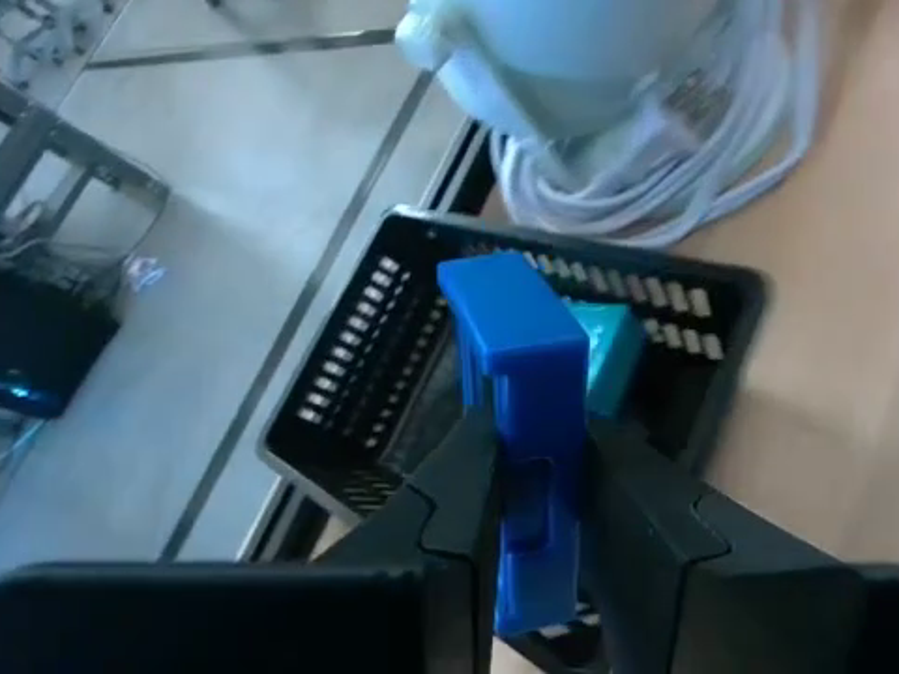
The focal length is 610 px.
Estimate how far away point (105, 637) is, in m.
0.04
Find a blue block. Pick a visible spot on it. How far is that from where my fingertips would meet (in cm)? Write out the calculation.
Where the fingertips would meet: pixel (537, 448), depth ≈ 11.0 cm
Blue block: pixel (515, 403), depth ≈ 8.8 cm
Ahead = object depth − fingertip depth = 8.8 − 11.0 = -2.2 cm
Right of the fingertips ≈ -0.5 cm
Down from the fingertips ≈ -1.0 cm
Distance = √(ahead² + right² + down²) = √((-2.2)² + (-0.5)² + (-1.0)²) = 2.5 cm
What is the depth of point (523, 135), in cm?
21.6
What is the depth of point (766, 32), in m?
0.22
